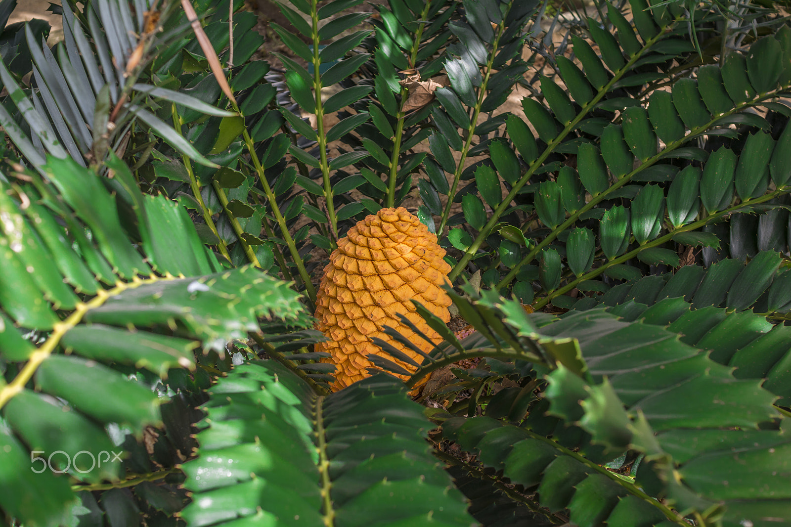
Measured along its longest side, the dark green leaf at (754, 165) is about 123 millimetres.
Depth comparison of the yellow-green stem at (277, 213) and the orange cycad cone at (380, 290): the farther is the yellow-green stem.
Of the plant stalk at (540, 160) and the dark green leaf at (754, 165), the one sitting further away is the plant stalk.
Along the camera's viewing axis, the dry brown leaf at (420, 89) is 1214 millimetres out.
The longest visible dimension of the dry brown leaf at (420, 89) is 119 millimetres.
